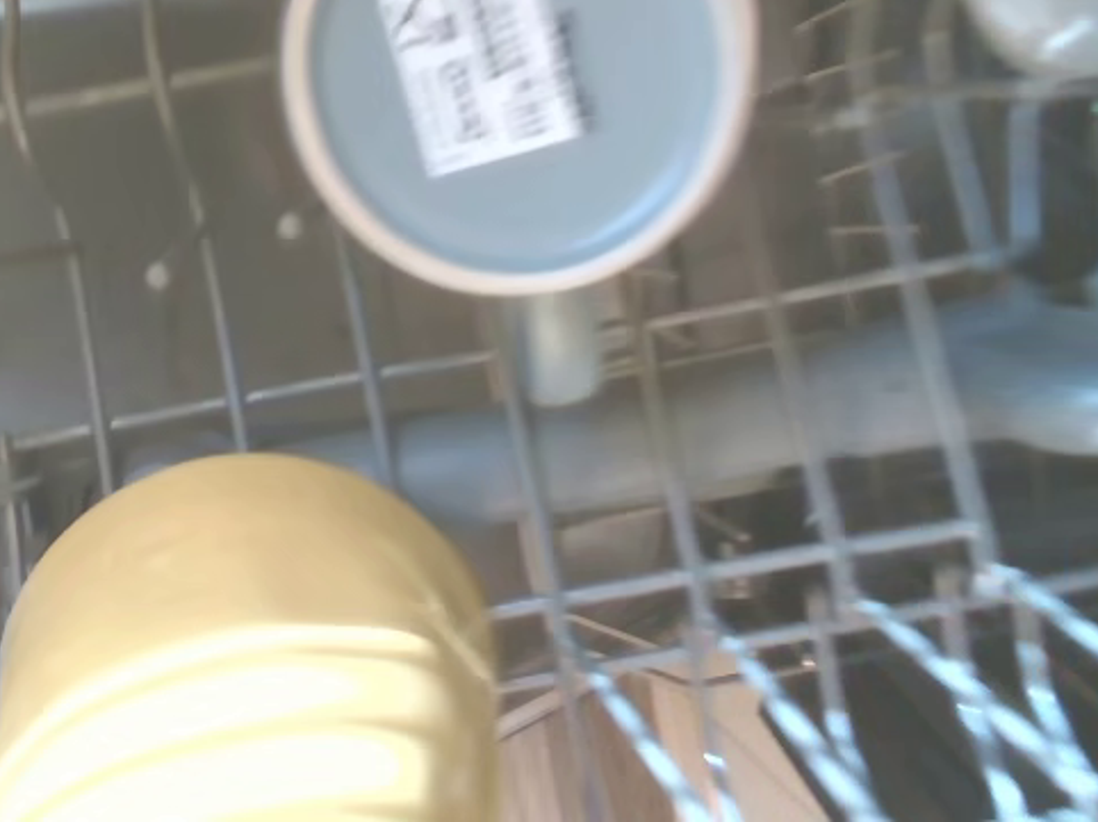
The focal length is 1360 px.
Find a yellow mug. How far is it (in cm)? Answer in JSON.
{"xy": [244, 636], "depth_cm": 23.6}
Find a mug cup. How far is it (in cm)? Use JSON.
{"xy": [518, 55], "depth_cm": 22.5}
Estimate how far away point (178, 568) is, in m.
0.254
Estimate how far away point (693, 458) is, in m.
0.315
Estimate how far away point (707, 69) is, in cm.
22.3
